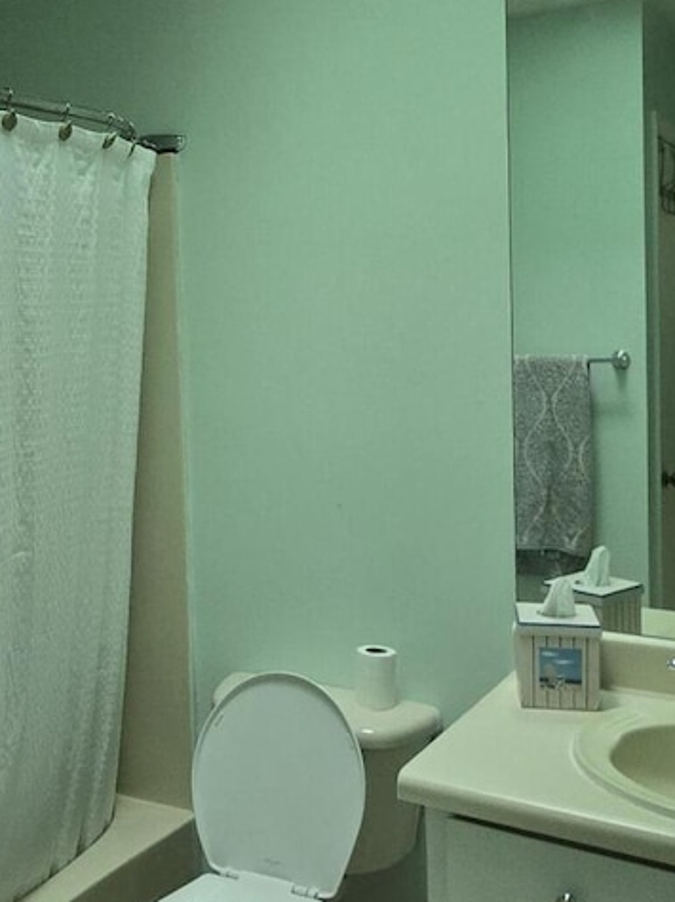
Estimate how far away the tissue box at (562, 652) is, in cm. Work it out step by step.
Edges: (579, 605), (578, 711)
Actual size ≈ 18.4 cm
Size in the image = √((579 − 578)² + (711 − 605)²) = 106 px
Focal length ≈ 1060 px
Depth = focal length × actual size ÷ size in the image = 1060 × 18.4 ÷ 106 = 184.0 cm
